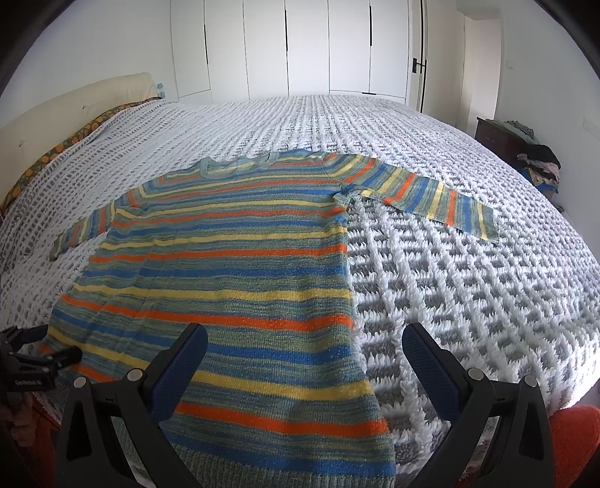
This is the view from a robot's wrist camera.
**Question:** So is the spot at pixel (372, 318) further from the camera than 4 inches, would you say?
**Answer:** Yes

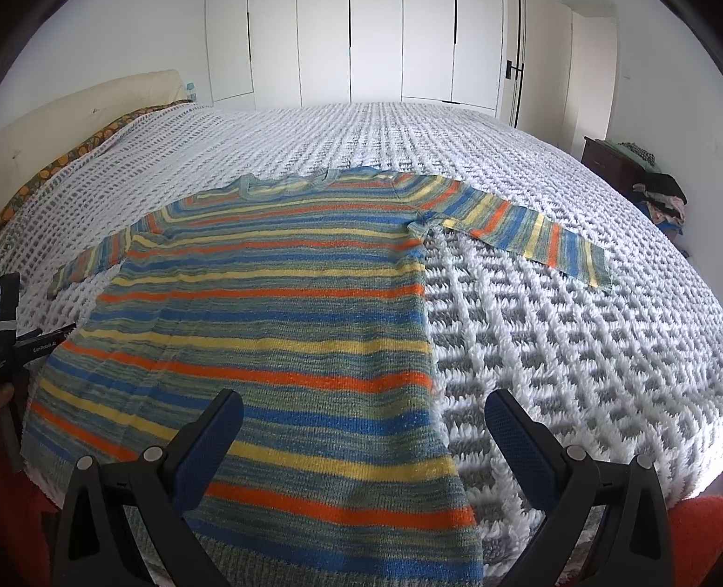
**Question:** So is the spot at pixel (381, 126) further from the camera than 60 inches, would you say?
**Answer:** No

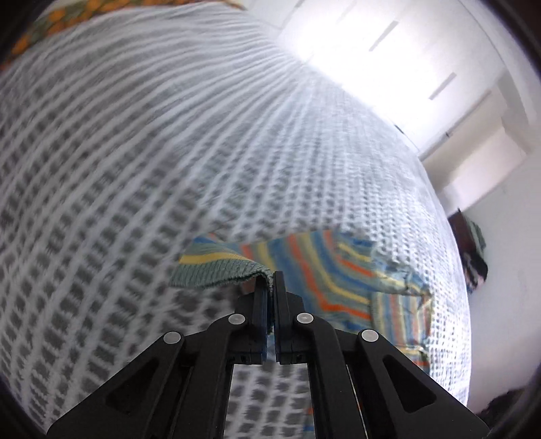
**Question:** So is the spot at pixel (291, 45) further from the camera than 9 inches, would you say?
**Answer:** Yes

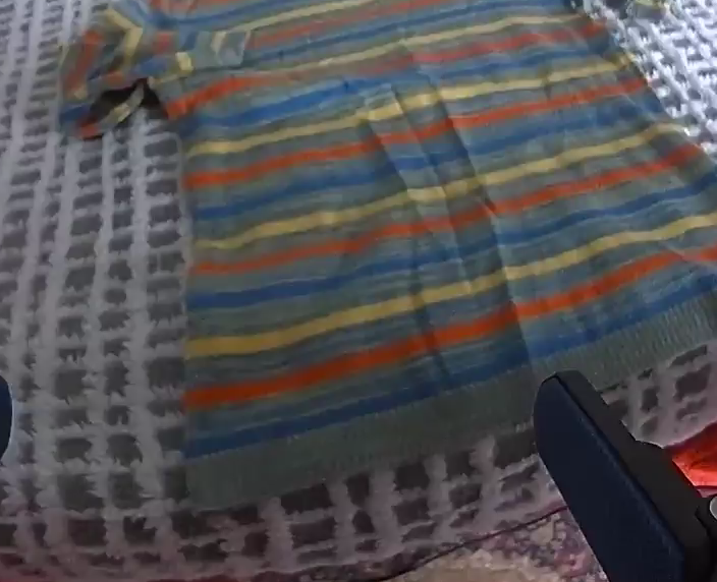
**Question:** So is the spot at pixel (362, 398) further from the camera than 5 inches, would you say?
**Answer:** Yes

